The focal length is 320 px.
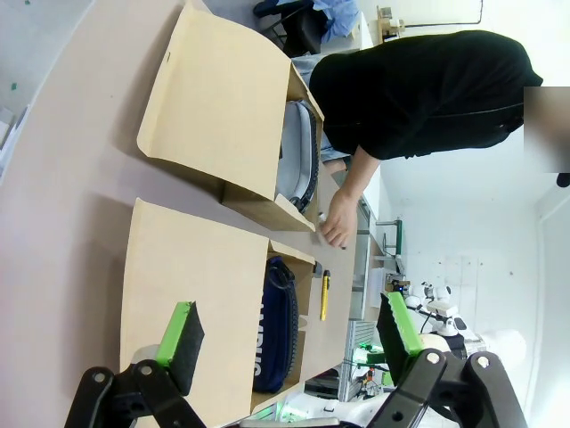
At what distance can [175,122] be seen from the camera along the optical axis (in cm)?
34.5

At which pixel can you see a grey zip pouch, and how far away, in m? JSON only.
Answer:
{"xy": [302, 156], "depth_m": 0.567}

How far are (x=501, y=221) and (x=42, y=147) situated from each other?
4284 millimetres

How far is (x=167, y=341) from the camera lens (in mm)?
105

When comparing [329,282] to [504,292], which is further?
[504,292]

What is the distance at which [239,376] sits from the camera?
36.0 centimetres

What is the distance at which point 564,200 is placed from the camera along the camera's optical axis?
2.731 metres

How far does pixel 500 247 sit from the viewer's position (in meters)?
3.317

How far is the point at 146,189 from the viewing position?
13.19 inches

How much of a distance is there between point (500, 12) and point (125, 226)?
2764 millimetres

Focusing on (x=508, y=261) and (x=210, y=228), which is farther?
(x=508, y=261)

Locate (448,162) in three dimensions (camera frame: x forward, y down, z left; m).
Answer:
(3.061, -0.587, -1.716)

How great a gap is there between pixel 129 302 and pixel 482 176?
371.9 cm

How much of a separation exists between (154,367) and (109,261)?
0.240 metres

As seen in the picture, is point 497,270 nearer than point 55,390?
No

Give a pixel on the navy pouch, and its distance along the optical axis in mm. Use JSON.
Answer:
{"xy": [274, 325], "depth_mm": 478}

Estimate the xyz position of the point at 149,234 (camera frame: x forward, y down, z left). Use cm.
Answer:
(27.3, 1.5, 12.2)

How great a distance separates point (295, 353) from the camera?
0.496m

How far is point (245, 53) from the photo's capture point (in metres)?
0.405
